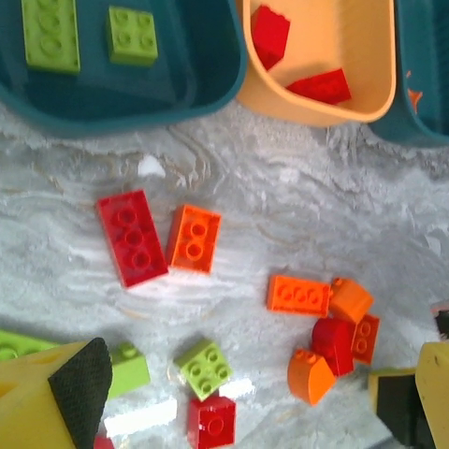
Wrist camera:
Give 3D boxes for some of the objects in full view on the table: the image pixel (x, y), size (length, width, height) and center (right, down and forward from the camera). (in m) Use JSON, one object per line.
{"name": "orange toy brick", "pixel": [195, 231], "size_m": [0.046, 0.035, 0.023], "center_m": [-0.027, 0.011, 0.289]}
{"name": "orange toy brick", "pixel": [310, 377], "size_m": [0.035, 0.032, 0.032], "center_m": [0.070, 0.133, 0.322]}
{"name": "orange toy brick", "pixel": [351, 301], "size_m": [0.034, 0.034, 0.031], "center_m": [0.116, 0.072, 0.349]}

